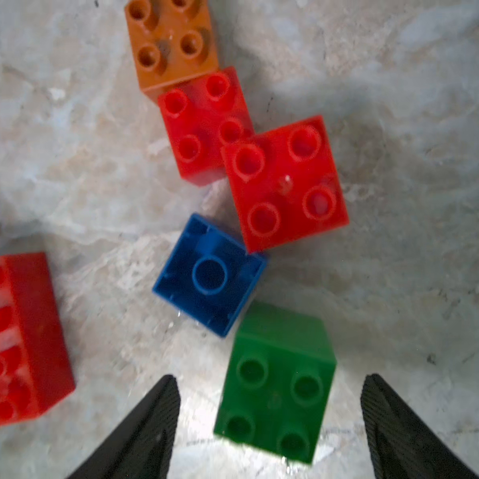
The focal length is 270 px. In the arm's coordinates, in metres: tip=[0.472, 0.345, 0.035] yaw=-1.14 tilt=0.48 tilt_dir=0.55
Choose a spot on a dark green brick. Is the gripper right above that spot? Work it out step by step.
Dark green brick: at (278, 411)
Spot straight below the gripper: (265, 390)
Gap right in the image ~ 0.004 m
Gap up in the image ~ 0.002 m
Image right, in the arm's axes = (cos(yaw), sin(yaw)) = (cos(-1.14), sin(-1.14)) = (0.418, -0.909)
Image up, in the arm's axes = (-sin(yaw), cos(yaw)) = (0.909, 0.418)
Move = gap right * image right + gap up * image up = 0.004 * (0.418, -0.909) + 0.002 * (0.909, 0.418) = (0.003, -0.003) m
Target = tip + move = (0.472, 0.345) + (0.003, -0.003) = (0.475, 0.342) m
Distance to move = sqrt(0.003**2 + (-0.003)**2) = 0.004 m
Lined up (within 0.02 m)? 0.004 < 0.02, so yes
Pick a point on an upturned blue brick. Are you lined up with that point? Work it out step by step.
Upturned blue brick: at (209, 274)
Spot straight below the gripper: (265, 390)
Gap right in the image ~ -0.022 m
Gap up in the image ~ 0.038 m
Image right, in the arm's axes = (cos(yaw), sin(yaw)) = (cos(-1.14), sin(-1.14)) = (0.418, -0.909)
Image up, in the arm's axes = (-sin(yaw), cos(yaw)) = (0.909, 0.418)
Move = gap right * image right + gap up * image up = -0.022 * (0.418, -0.909) + 0.038 * (0.909, 0.418) = (0.025, 0.036) m
Target = tip + move = (0.472, 0.345) + (0.025, 0.036) = (0.497, 0.381) m
Distance to move = sqrt(0.025**2 + 0.036**2) = 0.044 m
Lined up (within 0.02 m)? 0.044 >= 0.02, so no
